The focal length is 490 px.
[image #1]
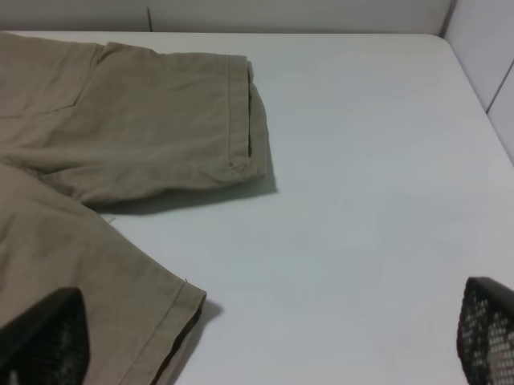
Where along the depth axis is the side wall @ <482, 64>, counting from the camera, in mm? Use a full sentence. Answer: From the viewpoint of this photo, the side wall @ <482, 64> is 619 millimetres away.
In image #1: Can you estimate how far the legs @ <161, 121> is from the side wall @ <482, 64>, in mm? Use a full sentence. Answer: In the real scene, the side wall @ <482, 64> and the legs @ <161, 121> are separated by 404 millimetres, point to point.
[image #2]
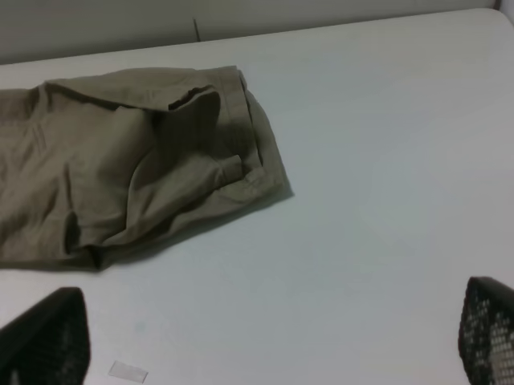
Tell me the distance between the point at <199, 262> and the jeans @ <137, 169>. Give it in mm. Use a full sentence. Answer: The jeans @ <137, 169> lie at a distance from the point at <199, 262> of about 116 millimetres.
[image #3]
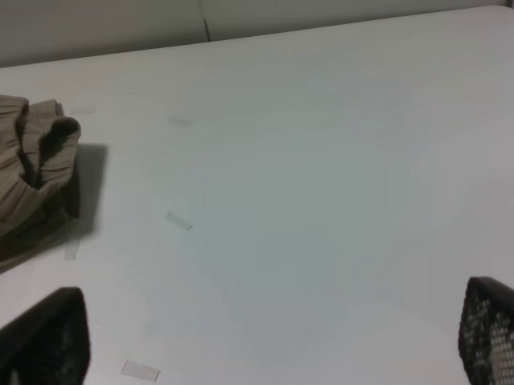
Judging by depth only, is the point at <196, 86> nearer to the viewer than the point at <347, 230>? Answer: no
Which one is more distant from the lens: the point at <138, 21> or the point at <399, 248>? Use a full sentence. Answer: Of the point at <138, 21> and the point at <399, 248>, the one sitting further away is the point at <138, 21>.
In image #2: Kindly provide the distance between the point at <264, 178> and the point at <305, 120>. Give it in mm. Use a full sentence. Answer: The point at <305, 120> lies at a distance from the point at <264, 178> of about 110 millimetres.
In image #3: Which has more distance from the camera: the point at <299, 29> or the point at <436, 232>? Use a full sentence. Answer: Comparing the point at <436, 232> with the point at <299, 29>, the object at greater depth is the point at <299, 29>.
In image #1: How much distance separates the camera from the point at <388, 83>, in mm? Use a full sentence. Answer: From the lens, the point at <388, 83> is about 627 millimetres away.
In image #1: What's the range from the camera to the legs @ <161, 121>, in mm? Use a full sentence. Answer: The distance from the camera to the legs @ <161, 121> is 542 millimetres.
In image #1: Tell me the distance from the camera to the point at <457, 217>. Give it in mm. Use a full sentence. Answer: From the lens, the point at <457, 217> is about 488 millimetres away.
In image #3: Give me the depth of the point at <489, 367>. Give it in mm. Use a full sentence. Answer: The camera is separated from the point at <489, 367> by 110 millimetres.
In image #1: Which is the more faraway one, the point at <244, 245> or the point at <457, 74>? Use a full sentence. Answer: Comparing the point at <457, 74> and the point at <244, 245>, the more distant object is the point at <457, 74>.
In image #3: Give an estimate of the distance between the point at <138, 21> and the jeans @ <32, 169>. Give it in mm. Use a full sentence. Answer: The straight-line distance between the point at <138, 21> and the jeans @ <32, 169> is 322 millimetres.
